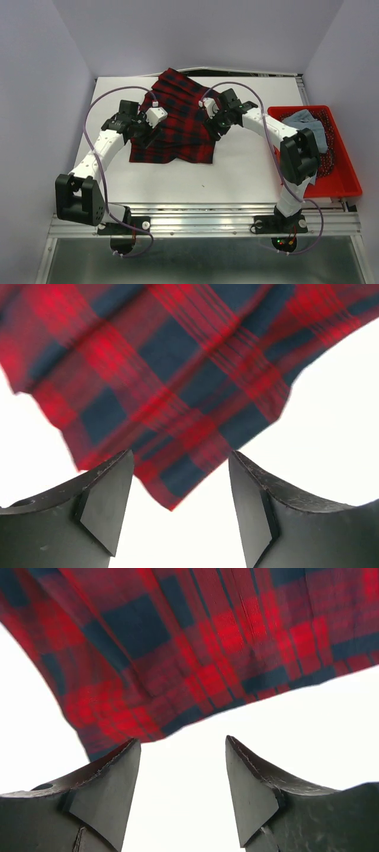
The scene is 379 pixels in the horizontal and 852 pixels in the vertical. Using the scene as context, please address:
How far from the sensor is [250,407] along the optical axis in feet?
0.789

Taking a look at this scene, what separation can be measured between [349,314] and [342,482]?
0.522ft

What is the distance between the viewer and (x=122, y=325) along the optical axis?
215 mm

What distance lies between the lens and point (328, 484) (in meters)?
0.254

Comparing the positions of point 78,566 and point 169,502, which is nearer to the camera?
point 78,566

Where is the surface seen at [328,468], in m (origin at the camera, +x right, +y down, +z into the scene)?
(0.141, 0.043, 0.250)

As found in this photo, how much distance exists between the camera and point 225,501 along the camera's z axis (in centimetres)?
27.5

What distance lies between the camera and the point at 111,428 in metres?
0.236

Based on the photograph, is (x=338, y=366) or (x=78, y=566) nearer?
(x=78, y=566)

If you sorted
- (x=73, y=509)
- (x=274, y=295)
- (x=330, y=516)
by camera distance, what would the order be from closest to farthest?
1. (x=330, y=516)
2. (x=73, y=509)
3. (x=274, y=295)

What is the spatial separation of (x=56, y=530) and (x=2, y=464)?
1.043 ft

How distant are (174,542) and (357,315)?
0.968 ft

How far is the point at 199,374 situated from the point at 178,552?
0.707 feet

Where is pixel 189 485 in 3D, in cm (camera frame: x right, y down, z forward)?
(-0.1, 6.5, 27.2)

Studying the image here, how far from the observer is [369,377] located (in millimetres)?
226

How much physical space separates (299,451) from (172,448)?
0.428ft

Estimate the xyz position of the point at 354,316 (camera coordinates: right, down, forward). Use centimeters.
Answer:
(13.7, -9.1, 20.6)

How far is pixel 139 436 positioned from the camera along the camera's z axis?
249 millimetres

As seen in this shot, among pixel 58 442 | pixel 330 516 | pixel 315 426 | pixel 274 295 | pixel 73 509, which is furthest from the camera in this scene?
pixel 58 442

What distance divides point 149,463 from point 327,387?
7.67 inches

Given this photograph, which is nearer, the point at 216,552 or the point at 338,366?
the point at 338,366

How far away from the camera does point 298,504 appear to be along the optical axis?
6.8 centimetres

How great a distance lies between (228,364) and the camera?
0.219 meters
